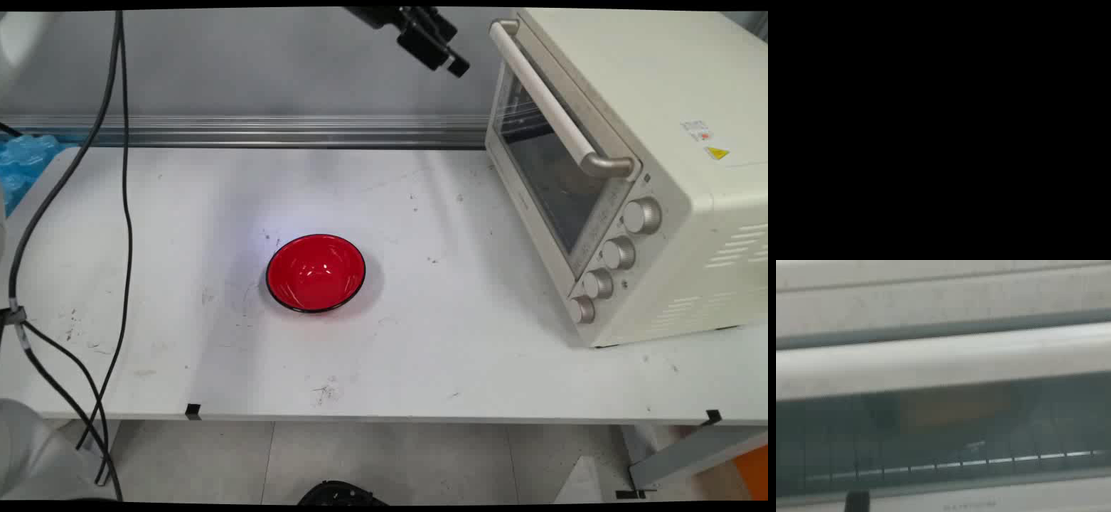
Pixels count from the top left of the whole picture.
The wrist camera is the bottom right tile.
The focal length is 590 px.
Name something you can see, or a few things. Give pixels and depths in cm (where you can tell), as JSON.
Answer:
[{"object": "oven door", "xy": [959, 433]}, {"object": "handle", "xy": [930, 358], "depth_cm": 27.8}]

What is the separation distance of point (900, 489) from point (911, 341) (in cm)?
22.0

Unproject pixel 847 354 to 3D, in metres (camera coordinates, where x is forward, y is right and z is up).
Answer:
(0.275, -0.045, 0.015)

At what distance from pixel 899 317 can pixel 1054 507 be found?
0.881ft

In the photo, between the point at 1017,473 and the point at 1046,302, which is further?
the point at 1017,473

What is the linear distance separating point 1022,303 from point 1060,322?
27 millimetres

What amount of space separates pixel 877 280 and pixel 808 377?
0.063m

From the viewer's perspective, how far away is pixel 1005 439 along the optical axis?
1.468 feet

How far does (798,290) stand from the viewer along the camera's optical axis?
295 millimetres

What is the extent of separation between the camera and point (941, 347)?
0.280 meters

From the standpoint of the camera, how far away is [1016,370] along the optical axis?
289 millimetres

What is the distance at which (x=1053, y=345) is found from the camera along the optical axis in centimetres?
28.4

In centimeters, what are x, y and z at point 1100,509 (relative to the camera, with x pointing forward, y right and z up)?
(52.4, 13.4, -10.6)

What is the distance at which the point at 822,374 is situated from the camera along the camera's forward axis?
0.273 metres

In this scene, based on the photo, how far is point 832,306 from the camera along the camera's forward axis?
0.305 meters

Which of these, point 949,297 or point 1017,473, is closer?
point 949,297

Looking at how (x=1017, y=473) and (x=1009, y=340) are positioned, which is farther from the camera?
(x=1017, y=473)

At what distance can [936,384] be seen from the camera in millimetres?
288
